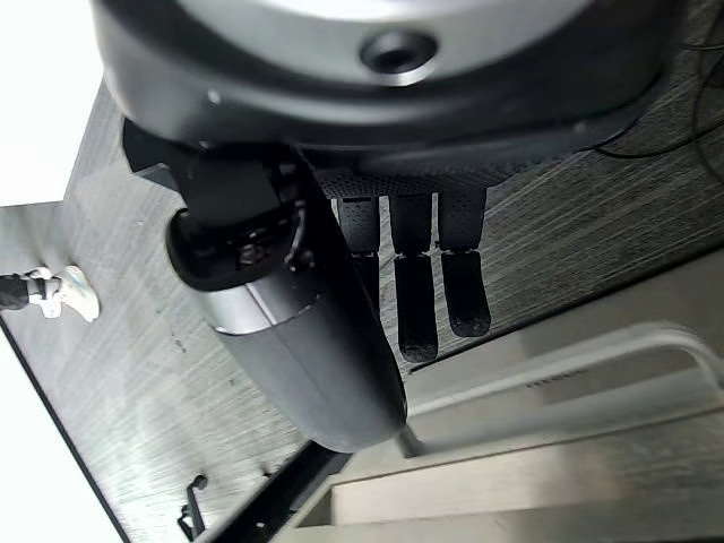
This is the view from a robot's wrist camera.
[request] Check whether the distance from the camera to the surface at (424, 217) exceeds 9 centimetres. Return JSON.
[reply] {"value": true}
[request] Work out how far the surface at (189, 204) is from the camera's viewpoint. (in cm) Return JSON.
[reply] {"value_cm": 6.1}
[request] From where the camera sits, does the surface at (266, 346) lie nearer than the surface at (137, 337)? Return JSON.
[reply] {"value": true}
[request] Checking: how far is the surface at (475, 204) from my camera right now? (in cm) Return JSON.
[reply] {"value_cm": 12.2}
[request] What's the z-distance of the surface at (657, 216) from the camera? (in cm) Return JSON.
[reply] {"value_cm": 52.2}
[request] Find the distance between the surface at (459, 270) and the camera. (in cm) Return JSON.
[reply] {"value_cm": 13.9}
[request] What distance separates the surface at (657, 216) from the surface at (189, 204)? (in cm) Return JSON.
[reply] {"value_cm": 67.2}
